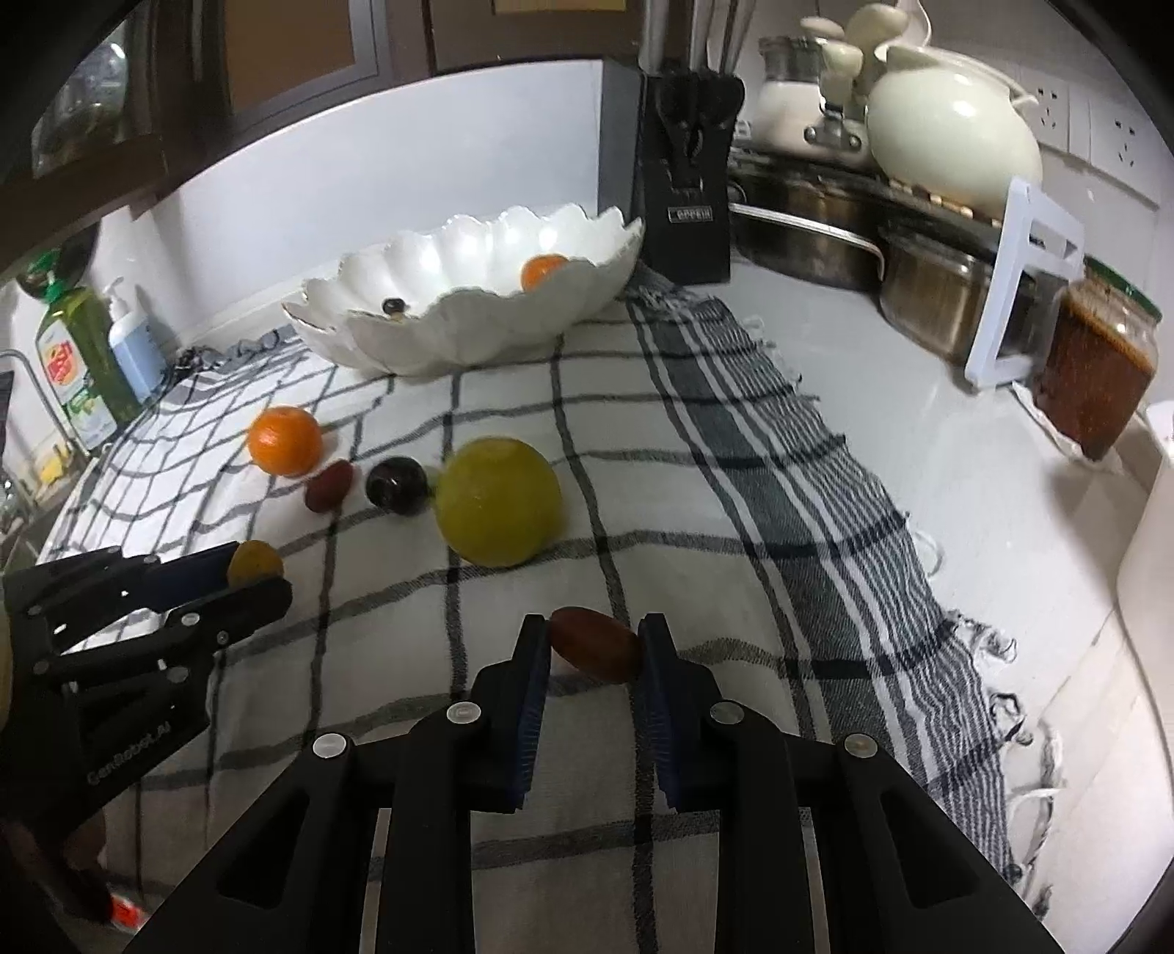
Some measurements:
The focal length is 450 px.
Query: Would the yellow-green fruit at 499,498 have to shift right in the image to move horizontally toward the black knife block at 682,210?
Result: yes
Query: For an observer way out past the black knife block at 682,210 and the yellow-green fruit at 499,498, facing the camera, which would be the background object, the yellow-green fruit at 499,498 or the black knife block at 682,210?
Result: the yellow-green fruit
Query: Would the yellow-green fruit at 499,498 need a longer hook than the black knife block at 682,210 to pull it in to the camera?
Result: no
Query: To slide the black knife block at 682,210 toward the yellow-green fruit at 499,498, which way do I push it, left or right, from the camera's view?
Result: left
